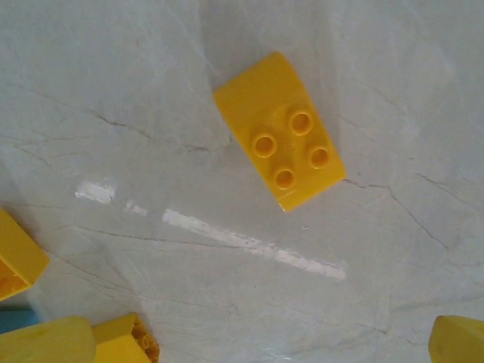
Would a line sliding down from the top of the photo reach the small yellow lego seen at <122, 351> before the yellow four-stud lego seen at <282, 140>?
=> no
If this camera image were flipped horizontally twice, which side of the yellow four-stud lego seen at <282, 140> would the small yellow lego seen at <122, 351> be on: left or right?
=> left
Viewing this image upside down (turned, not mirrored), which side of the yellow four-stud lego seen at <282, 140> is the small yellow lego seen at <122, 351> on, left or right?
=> right
